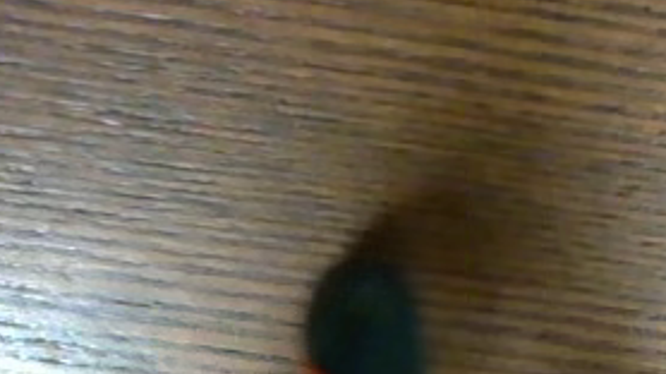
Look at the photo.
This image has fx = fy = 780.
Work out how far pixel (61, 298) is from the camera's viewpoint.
9.1 cm
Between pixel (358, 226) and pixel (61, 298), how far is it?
3.5 cm
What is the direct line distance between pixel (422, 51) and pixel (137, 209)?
3.4 cm
